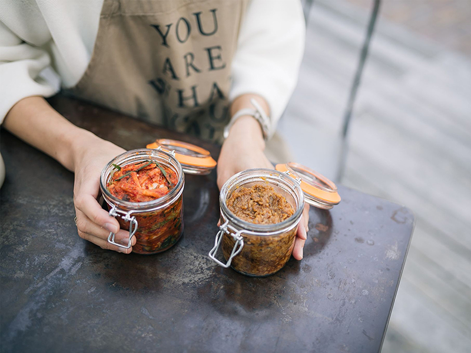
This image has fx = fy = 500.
What's the glass jar near (269, 237)'s width? (in mm) Roughly is fine. Don't use digits. -> One hundred three millimetres
teleop here, will the bracelet near (255, 115) fit between the pads at 30 millimetres open? Reply YES or NO. -> NO
Edge to edge, how wide is the metal clasp near (219, 239)? (in mm) Roughly is fine. Don't use digits. -> Thirty-one millimetres
